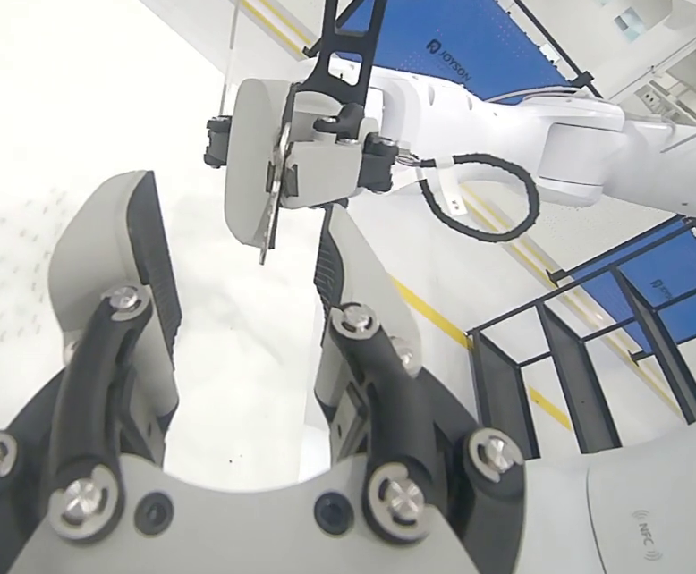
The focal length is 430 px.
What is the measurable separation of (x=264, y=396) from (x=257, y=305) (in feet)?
0.331

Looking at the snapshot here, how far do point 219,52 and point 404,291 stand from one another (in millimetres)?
1651

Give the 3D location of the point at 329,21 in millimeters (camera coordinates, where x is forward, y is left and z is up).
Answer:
(229, 8, 152)

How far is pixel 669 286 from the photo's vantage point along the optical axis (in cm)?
472.7

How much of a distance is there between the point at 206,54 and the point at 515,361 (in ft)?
8.500

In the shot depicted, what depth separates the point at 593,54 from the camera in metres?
4.772

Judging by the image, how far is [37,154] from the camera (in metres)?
0.322

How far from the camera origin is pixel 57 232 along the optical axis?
1.021ft

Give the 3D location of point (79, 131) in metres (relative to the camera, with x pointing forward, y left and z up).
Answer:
(0.367, 0.265, 0.152)

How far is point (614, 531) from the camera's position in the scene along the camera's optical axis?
432mm

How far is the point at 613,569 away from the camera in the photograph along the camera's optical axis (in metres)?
0.419

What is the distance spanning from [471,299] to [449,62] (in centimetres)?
170.2

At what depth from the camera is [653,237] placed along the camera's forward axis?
4282 mm

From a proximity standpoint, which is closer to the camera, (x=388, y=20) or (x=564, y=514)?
(x=564, y=514)

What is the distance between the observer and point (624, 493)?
447 millimetres

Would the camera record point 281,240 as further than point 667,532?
Yes

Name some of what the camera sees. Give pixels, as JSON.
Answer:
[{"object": "flat silver key", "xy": [272, 206]}]

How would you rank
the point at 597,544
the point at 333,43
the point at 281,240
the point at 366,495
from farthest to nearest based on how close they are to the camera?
the point at 281,240 > the point at 597,544 > the point at 333,43 > the point at 366,495
